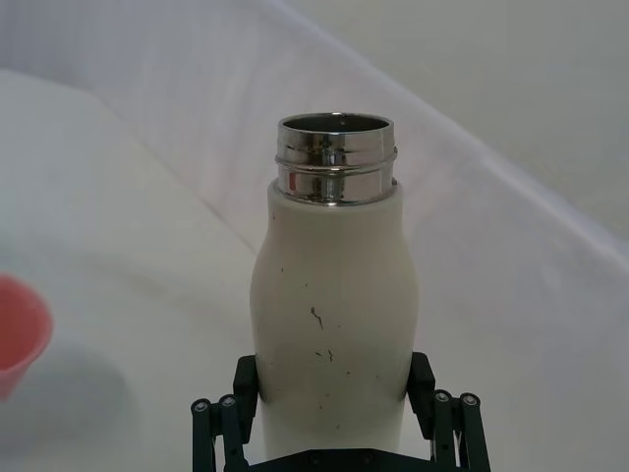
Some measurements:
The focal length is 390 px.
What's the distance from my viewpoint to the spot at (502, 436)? 0.451 m
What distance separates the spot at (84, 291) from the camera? 0.329 m
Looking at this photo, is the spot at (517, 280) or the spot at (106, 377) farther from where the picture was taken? the spot at (517, 280)
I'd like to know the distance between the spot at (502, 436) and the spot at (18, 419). 0.470 m
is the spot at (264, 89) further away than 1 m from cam nope
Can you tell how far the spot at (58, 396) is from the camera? 0.248 m
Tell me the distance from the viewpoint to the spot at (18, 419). 0.225 m
